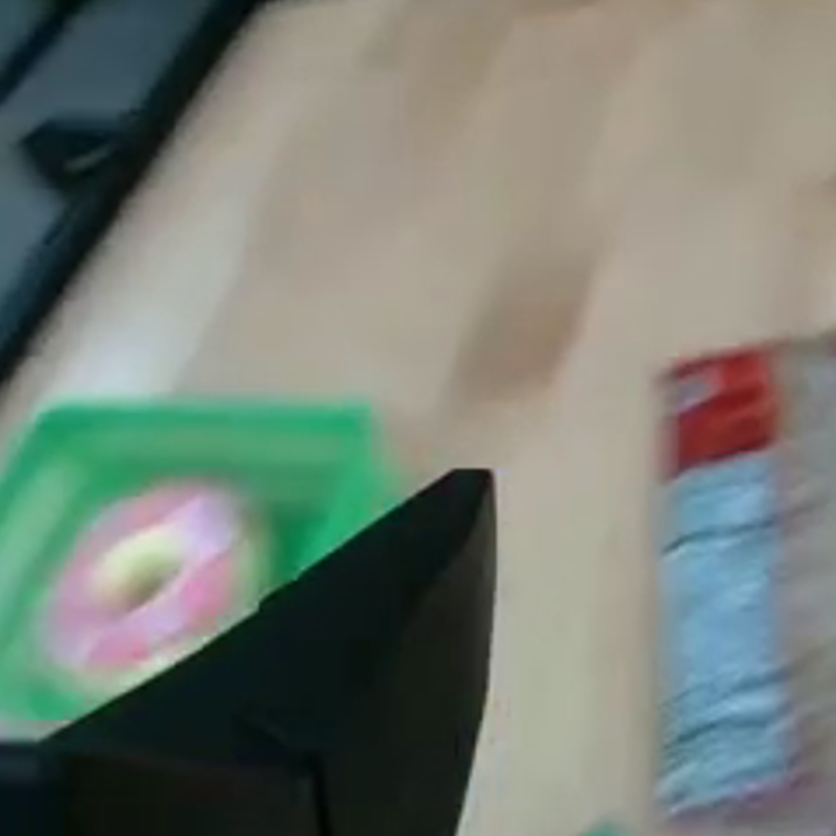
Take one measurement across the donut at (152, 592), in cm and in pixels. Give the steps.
True span ≈ 8.2 cm
Edges: (45, 649), (246, 516)
Span in the image = √((246 - 45)² + (649 - 516)²) = 241 px
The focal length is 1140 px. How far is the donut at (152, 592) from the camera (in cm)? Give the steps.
Depth = focal length · true span / span in the image = 1140 · 8.2 / 241 = 38.8 cm
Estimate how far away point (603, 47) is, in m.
0.561
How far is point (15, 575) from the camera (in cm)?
39.8
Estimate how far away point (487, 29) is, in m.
0.605
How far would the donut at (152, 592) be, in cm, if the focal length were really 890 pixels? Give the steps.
Depth = focal length · true span / span in the image = 890 · 8.2 / 241 = 30.3 cm
